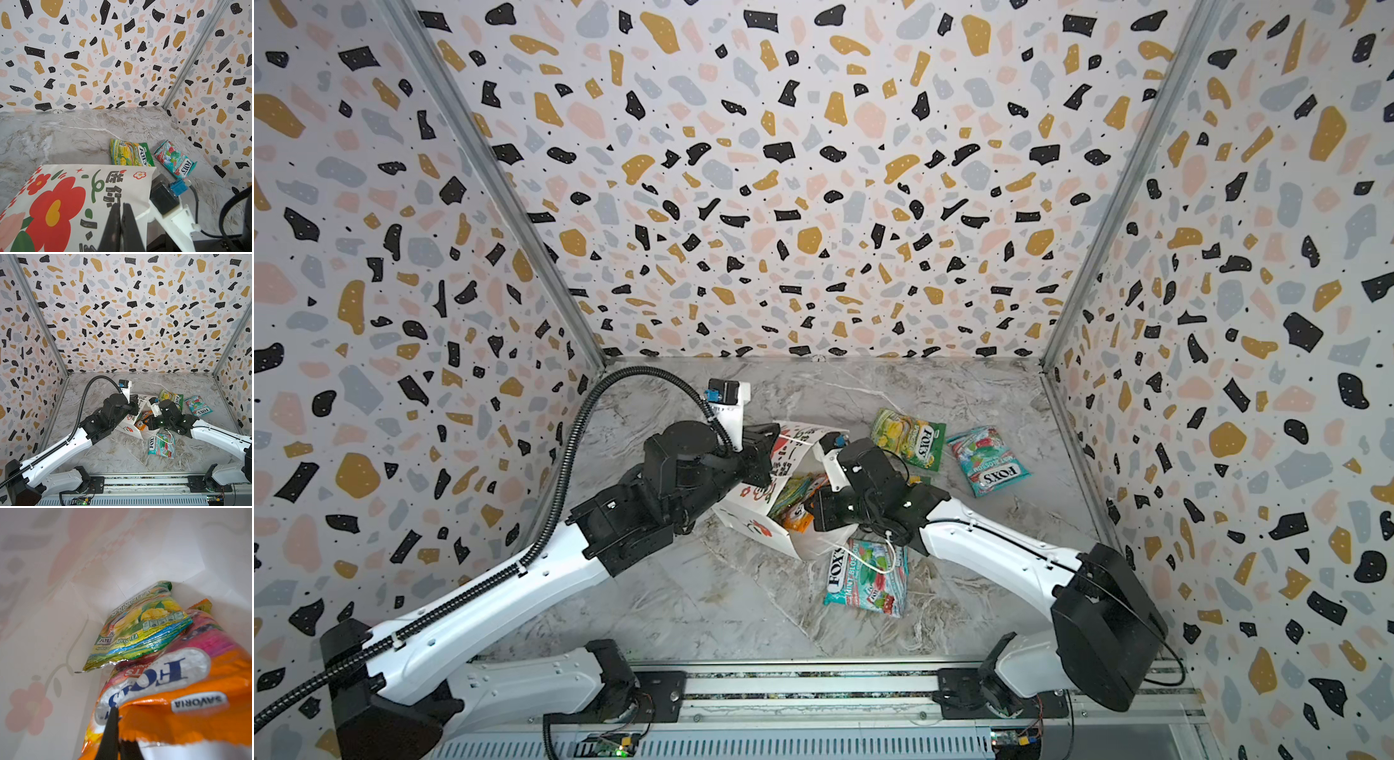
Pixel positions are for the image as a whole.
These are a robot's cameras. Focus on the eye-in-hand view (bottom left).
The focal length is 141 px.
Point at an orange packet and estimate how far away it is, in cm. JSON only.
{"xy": [192, 704], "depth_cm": 7.4}
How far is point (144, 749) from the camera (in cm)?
7.9
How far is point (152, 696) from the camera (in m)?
0.09
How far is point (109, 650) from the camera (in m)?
0.19
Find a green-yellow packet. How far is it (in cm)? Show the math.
Location: (140, 630)
Edges: (89, 656), (179, 604)
Size in the image = sqrt((179 - 89)^2 + (656 - 604)^2) = 104 px
Real size: about 14.2 cm
Distance from the camera = focal length * real size / size in the image = 141 * 14.2 / 104 = 19.3 cm
